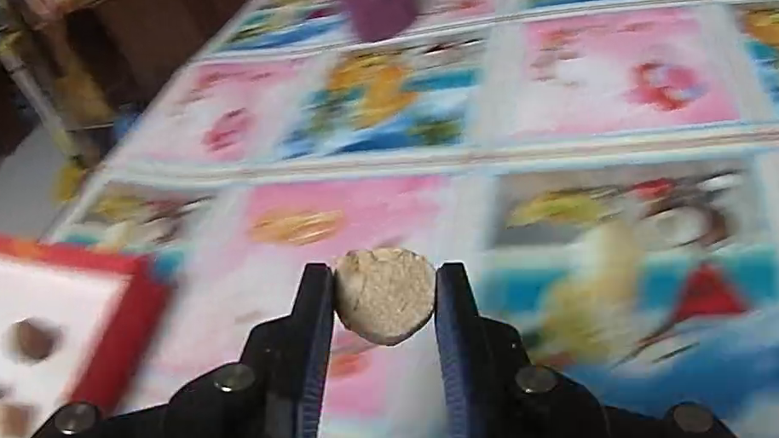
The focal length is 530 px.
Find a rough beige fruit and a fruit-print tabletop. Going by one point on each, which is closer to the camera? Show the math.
Rough beige fruit: at (384, 302), depth ≈ 11.9 cm
Fruit-print tabletop: at (643, 100), depth ≈ 24.6 cm
Depths: 11.9 < 24.6
Answer: rough beige fruit
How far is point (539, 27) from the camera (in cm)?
33.6
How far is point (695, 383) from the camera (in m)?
0.136
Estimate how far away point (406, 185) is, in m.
0.262
